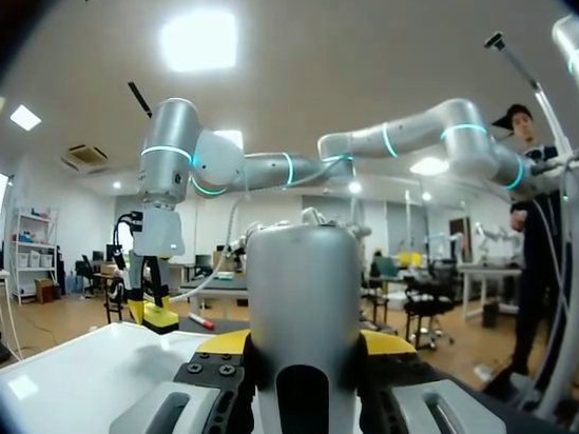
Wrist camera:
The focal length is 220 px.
range to the probe at (201, 321) (metres): 0.52
pixel (304, 97) depth (from camera) (metres): 2.24
pixel (196, 213) distance from viewpoint (metres): 4.76
pixel (484, 256) depth (metres): 2.32
camera-to-pixel (226, 377) distance (metres): 0.06
closer: pixel (438, 201) or pixel (393, 102): pixel (393, 102)
